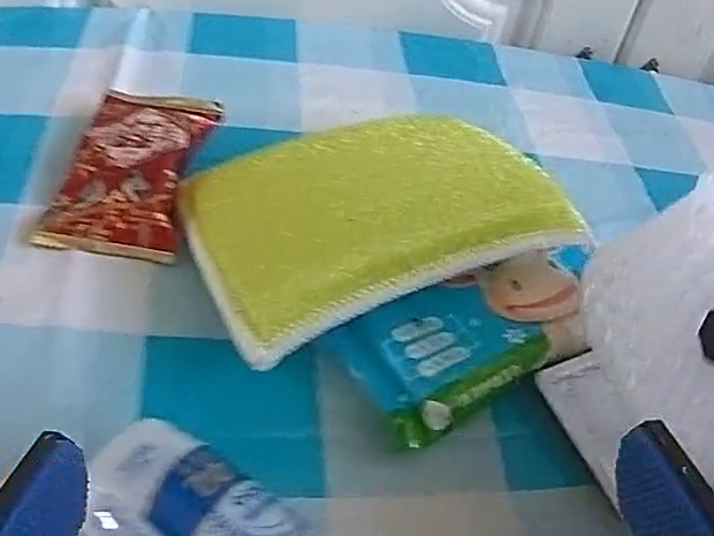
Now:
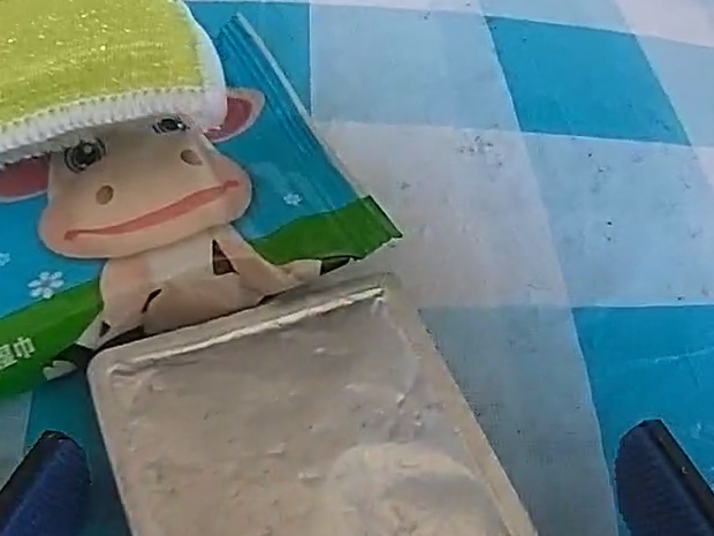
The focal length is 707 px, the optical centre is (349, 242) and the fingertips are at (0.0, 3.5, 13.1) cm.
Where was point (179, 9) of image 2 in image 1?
[552, 181]
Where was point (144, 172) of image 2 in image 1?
[531, 272]
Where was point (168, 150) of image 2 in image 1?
[539, 259]
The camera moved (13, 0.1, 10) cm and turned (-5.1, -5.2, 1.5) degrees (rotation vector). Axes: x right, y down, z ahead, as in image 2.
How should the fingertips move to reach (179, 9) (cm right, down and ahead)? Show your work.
Match in image 1: (552, 181)
Lens distortion: significant, but it mostly cancels in the depth
With the camera's turn undone = (552, 181) rotated by (5.1, 5.2, -1.5) degrees = (624, 108)
Parallax in x = 624 - 179 = 445 px
Pixels from centre = 624 - 349 = 275 px
Depth = (focal length * move right - pixels from centre * move ahead) / parallax = (707 * 13 - 275 * 10) / 445 = (9191 - 2750) / 445 = 6441 / 445 = 14.5 cm
Right of the camera ≈ -3.7 cm
Down from the camera ≈ -5.1 cm
Offset = (right, down, depth) - fingertips = (-3.7, -5.1, 14.5) - (0.0, 3.5, 13.1) = (-3.7, -8.6, 1.4) cm
Is that point where the fingertips would close? no
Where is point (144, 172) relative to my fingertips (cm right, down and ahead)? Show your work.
Match in image 1: (531, 272)
Lens distortion: small
With the camera's turn undone = (531, 272) rotated by (5.1, 5.2, -1.5) degrees = (601, 203)
Parallax in x = 601 - 144 = 457 px
Pixels from centre = 601 - 349 = 252 px
Depth = (focal length * move right - pixels from centre * move ahead) / parallax = (707 * 13 - 252 * 10) / 457 = (9191 - 2520) / 457 = 6671 / 457 = 14.6 cm
Right of the camera ≈ -4.4 cm
Down from the camera ≈ -1.5 cm
Offset = (right, down, depth) - fingertips = (-4.4, -1.5, 14.6) - (0.0, 3.5, 13.1) = (-4.4, -5.0, 1.5) cm
Is that point where the fingertips would close? no
